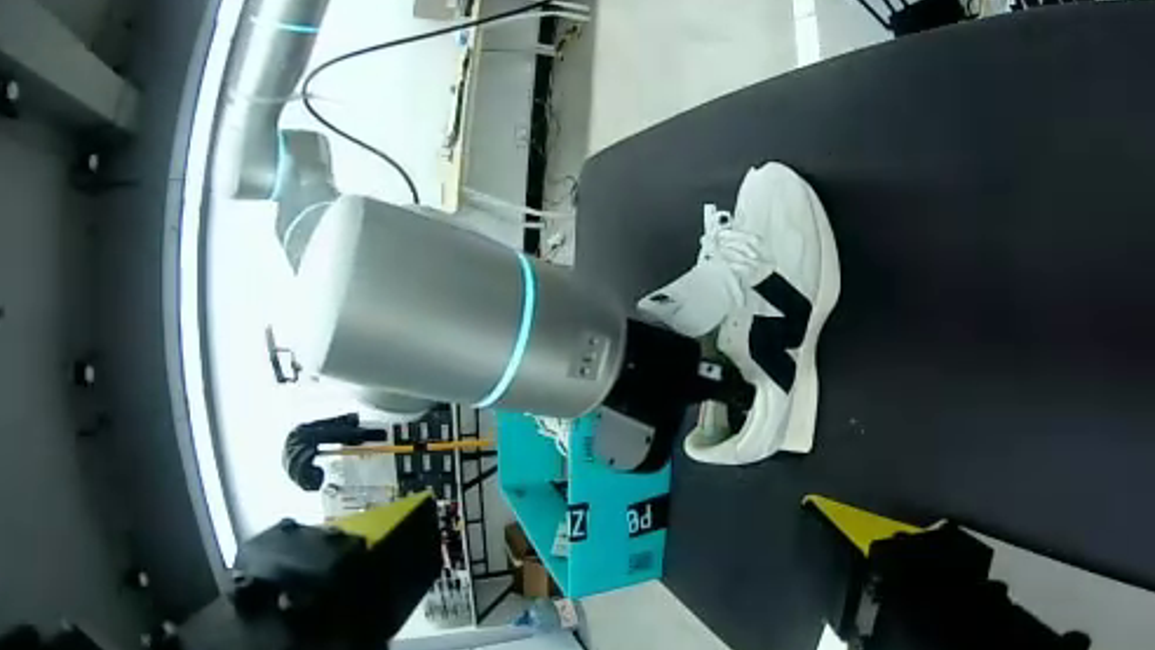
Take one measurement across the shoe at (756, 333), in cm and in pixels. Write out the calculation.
True span ≈ 25.0 cm
Edge pixels: (715, 208), (795, 451)
Span in the image = sqrt((795 - 715)^2 + (451 - 208)^2) = 256 px
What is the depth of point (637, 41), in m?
2.236
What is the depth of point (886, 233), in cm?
37.1
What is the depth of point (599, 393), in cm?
30.2
